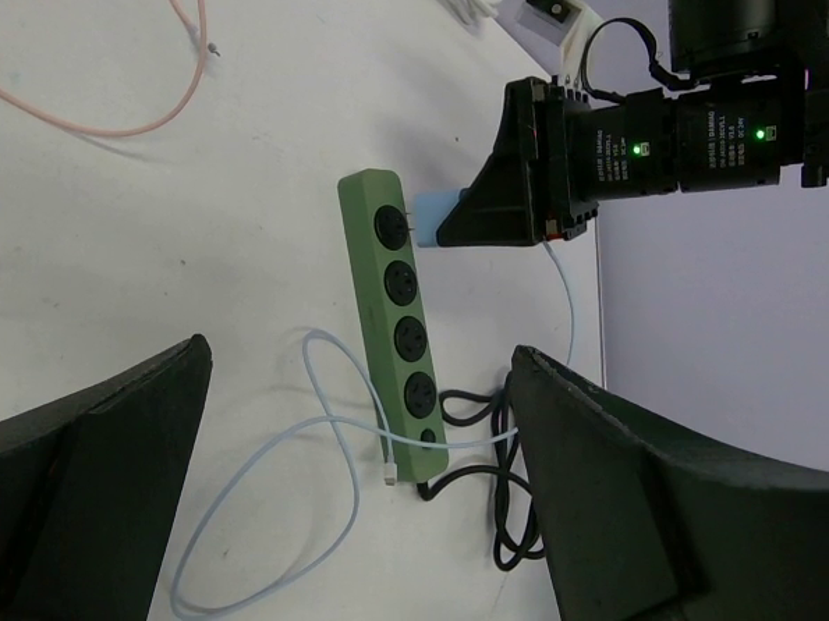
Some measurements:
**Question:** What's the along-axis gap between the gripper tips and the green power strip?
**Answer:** About 242 millimetres.

